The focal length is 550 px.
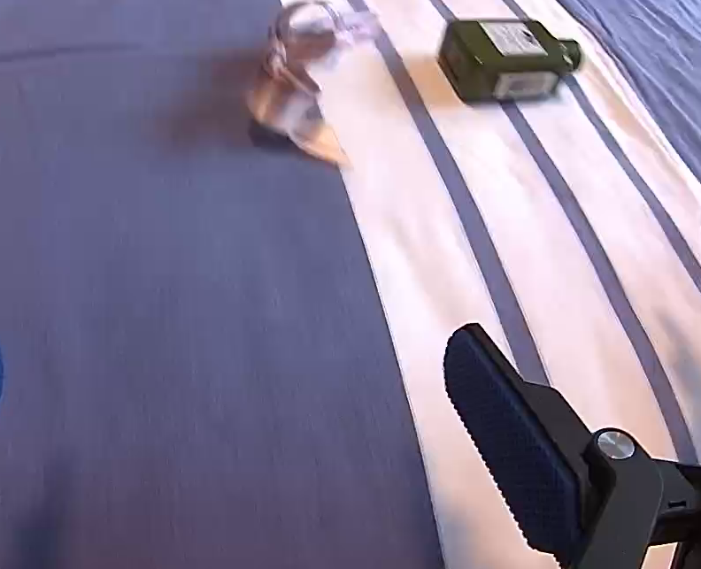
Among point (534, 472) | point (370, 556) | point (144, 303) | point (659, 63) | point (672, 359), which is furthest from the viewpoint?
point (659, 63)

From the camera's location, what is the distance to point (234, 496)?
146 millimetres

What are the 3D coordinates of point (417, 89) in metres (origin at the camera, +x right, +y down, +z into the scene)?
(0.035, -0.092, 0.252)

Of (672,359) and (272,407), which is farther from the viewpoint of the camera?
(672,359)

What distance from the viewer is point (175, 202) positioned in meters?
0.194

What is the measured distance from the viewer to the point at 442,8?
0.300m

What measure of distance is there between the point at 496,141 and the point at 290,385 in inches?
5.87

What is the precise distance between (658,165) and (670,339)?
105mm

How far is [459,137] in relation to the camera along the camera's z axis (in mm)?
239

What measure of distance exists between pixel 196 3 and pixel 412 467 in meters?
0.258

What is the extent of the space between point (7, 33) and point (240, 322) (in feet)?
0.704

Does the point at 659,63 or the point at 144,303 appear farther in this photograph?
the point at 659,63

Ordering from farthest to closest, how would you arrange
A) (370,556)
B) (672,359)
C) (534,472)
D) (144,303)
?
(672,359) > (144,303) > (370,556) > (534,472)

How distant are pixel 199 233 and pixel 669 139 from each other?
25.9cm

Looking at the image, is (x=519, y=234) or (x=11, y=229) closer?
(x=11, y=229)

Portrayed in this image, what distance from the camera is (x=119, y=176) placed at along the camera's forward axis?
195 millimetres

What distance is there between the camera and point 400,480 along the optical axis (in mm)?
157

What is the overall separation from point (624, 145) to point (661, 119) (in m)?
0.050

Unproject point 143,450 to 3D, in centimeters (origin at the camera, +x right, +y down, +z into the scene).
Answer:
(-5.7, 5.1, 14.7)

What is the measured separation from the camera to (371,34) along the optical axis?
27.3cm

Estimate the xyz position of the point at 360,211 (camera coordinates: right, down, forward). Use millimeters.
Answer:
(4, -27, 207)

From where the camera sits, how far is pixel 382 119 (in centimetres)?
23.7

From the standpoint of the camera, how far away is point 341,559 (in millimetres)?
142
